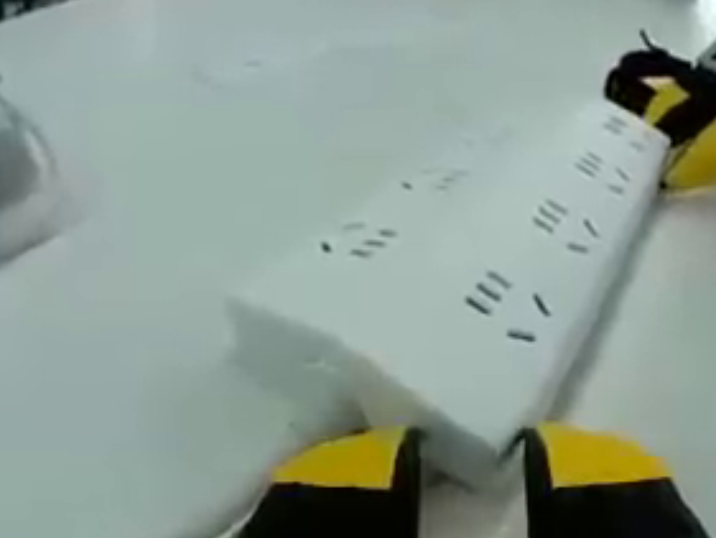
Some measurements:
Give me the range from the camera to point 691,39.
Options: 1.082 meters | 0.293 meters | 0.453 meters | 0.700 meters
0.453 meters
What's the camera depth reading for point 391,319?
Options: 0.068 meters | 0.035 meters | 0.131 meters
0.131 meters
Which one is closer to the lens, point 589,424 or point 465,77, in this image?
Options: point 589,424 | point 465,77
point 589,424
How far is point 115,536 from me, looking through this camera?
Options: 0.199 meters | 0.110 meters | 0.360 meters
0.110 meters
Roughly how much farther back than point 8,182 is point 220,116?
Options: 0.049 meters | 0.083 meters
0.083 meters
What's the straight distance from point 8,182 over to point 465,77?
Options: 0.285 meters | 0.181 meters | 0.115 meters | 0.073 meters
0.285 meters
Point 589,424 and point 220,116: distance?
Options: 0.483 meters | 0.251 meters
0.251 meters
